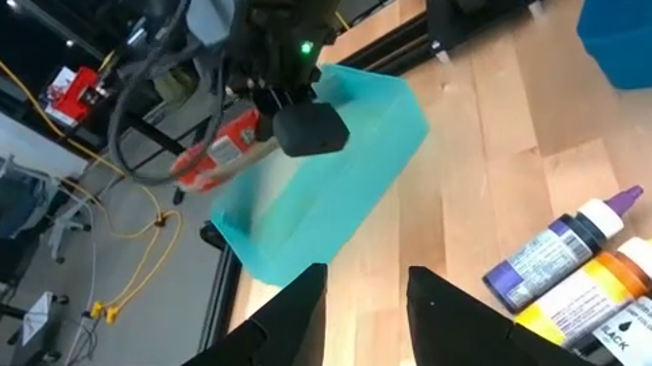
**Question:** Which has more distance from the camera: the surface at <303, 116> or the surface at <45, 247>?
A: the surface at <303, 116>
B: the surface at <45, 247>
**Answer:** B

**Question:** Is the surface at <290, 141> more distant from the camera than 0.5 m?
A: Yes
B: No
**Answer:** B

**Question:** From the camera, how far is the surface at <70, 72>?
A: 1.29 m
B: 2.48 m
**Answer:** B

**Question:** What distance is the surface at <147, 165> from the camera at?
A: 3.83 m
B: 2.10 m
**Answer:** A

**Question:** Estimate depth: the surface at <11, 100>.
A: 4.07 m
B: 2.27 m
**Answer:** A

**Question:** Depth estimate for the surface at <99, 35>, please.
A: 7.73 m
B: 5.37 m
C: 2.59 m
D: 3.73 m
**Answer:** D

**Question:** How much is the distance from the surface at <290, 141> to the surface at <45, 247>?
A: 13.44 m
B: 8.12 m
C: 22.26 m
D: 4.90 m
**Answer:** D

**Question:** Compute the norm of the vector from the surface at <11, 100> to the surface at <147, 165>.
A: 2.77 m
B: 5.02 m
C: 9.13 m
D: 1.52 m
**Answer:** D

